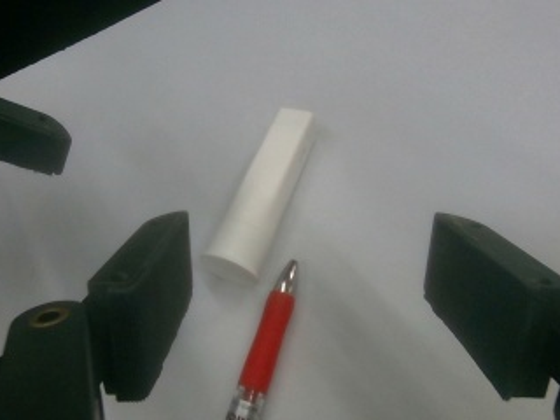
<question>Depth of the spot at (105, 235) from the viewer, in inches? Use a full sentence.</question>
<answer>In camera coordinates, the spot at (105, 235) has a depth of 7.6 in.</answer>
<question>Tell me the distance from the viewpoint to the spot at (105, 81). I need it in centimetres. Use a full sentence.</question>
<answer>The range from the camera to the spot at (105, 81) is 25.7 cm.</answer>
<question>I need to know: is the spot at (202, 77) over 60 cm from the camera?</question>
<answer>nope</answer>
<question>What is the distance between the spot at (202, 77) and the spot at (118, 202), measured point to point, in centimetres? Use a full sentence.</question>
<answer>The spot at (202, 77) and the spot at (118, 202) sit about 9.9 cm from each other.</answer>
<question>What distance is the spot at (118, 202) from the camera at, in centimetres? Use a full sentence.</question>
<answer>Measured from the camera, the spot at (118, 202) is 20.3 cm away.</answer>
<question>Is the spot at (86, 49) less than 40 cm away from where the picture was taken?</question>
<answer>yep</answer>
